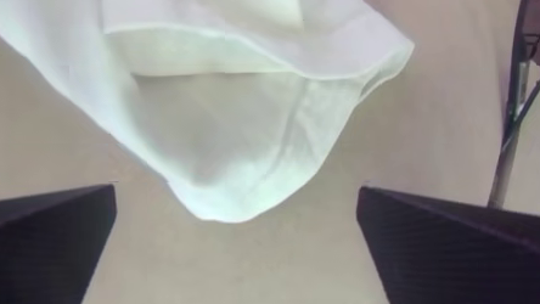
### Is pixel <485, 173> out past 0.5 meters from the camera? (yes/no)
no

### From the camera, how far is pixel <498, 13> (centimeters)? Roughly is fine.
~28 centimeters

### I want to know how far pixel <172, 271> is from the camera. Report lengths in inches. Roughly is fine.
~8 inches

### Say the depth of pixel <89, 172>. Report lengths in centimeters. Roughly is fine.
~20 centimeters

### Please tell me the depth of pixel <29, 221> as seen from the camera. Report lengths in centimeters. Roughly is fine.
~7 centimeters

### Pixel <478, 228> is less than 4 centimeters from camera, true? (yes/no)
no

